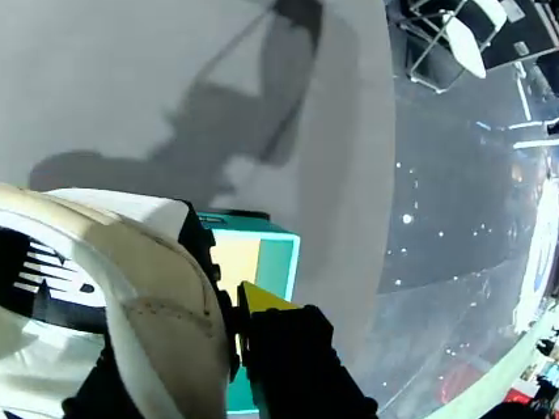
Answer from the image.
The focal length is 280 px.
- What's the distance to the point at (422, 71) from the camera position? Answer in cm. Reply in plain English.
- From where the picture was taken, the point at (422, 71) is about 157.0 centimeters away.
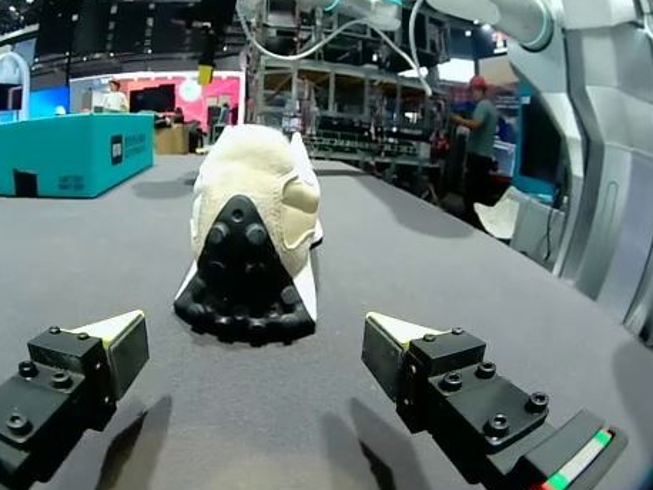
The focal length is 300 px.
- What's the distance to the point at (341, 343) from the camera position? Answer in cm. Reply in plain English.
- From where the picture was taken, the point at (341, 343) is about 18.0 centimeters away.
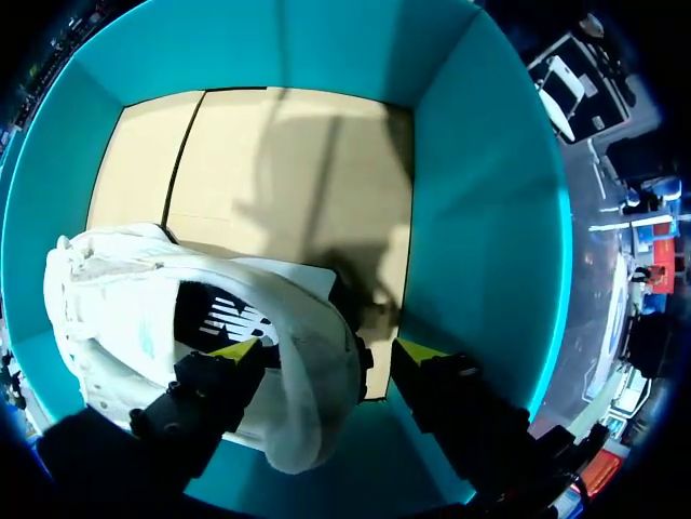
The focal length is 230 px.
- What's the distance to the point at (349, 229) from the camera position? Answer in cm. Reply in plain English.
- From where the picture was taken, the point at (349, 229) is about 17.5 centimeters away.
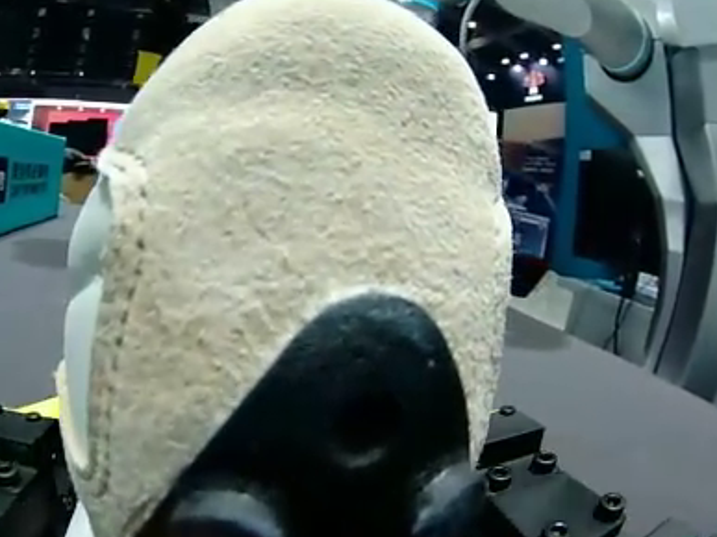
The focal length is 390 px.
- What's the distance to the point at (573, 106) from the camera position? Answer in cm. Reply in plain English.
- From where the picture was taken, the point at (573, 106) is about 187.0 centimeters away.
